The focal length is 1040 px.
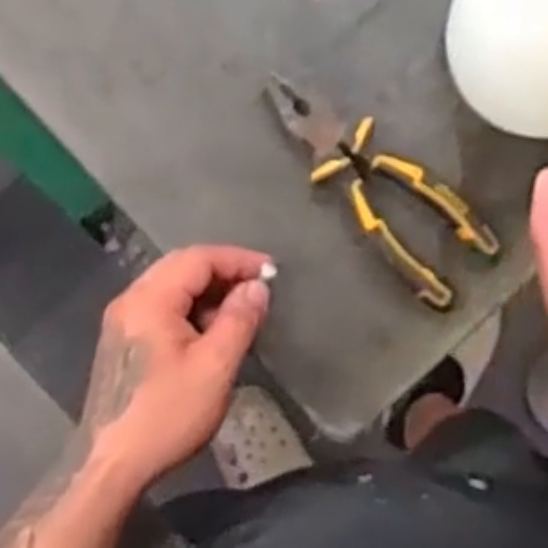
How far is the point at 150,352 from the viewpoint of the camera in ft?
1.699

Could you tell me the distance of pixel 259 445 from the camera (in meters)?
1.351

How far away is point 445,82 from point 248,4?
0.395 feet

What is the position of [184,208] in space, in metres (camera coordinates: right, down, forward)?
(-0.051, -0.037, 0.599)

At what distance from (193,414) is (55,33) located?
239 millimetres

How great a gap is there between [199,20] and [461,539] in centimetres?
32.3

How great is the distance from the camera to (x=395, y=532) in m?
0.462

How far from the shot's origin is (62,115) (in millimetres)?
599

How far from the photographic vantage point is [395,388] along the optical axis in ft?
1.953

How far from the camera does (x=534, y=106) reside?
21.17 inches

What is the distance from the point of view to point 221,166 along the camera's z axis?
1.964 feet

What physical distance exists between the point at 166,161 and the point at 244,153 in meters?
0.046

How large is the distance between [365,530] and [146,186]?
24.2 centimetres

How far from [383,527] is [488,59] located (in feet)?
0.812

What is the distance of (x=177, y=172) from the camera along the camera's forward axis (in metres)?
0.601

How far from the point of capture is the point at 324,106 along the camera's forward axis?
58.8 cm

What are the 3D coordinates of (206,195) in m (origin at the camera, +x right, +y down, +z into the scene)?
(-0.039, -0.044, 0.598)

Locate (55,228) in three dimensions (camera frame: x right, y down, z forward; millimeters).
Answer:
(-280, -58, 1331)
